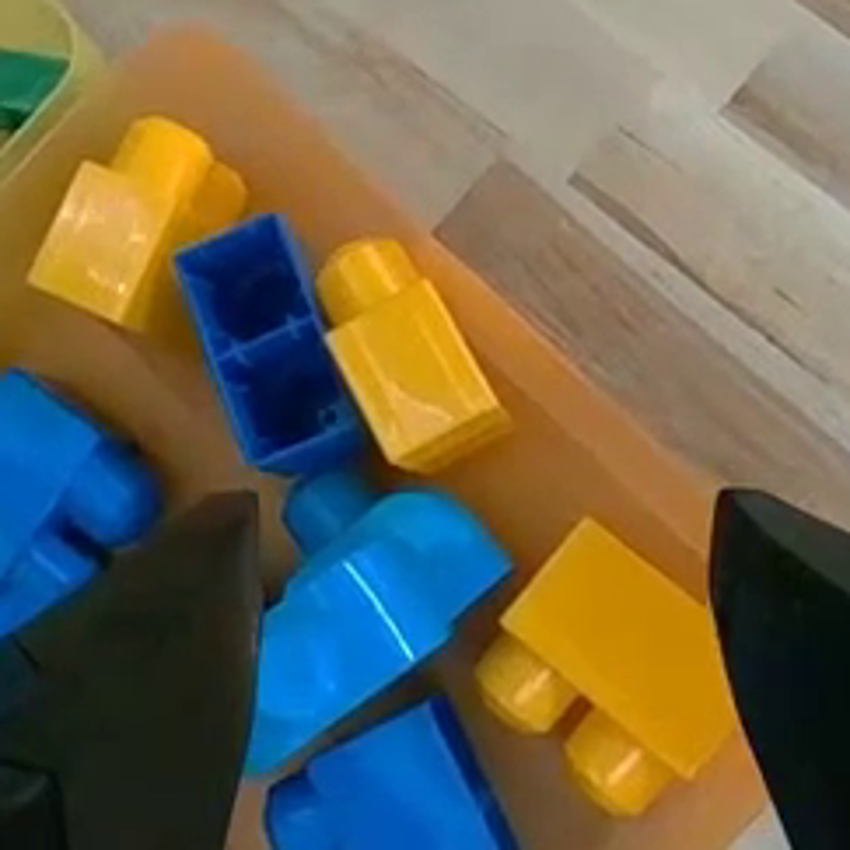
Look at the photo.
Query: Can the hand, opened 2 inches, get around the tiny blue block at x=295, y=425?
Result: Yes
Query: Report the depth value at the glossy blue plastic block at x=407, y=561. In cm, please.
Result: 30.0 centimetres
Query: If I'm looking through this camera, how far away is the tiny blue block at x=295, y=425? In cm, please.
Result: 31.3 centimetres
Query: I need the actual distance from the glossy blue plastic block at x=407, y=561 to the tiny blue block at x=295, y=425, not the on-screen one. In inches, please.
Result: 1.9 inches
